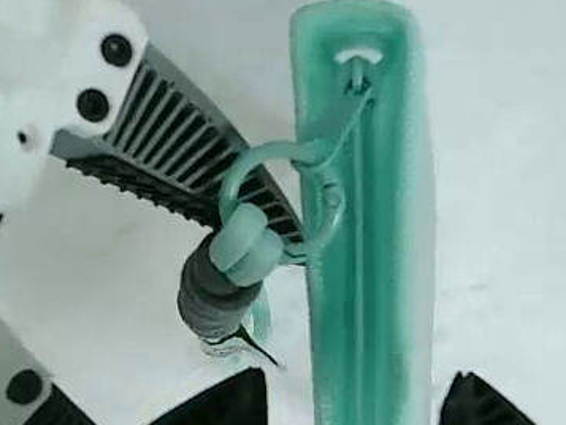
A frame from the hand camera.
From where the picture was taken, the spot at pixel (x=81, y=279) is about 30 centimetres away.
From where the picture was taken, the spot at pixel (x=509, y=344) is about 36 centimetres away.
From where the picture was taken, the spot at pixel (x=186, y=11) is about 33 centimetres away.
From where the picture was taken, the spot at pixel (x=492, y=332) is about 36 centimetres away.
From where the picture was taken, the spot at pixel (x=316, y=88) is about 16 centimetres away.
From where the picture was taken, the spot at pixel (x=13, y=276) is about 29 centimetres away.
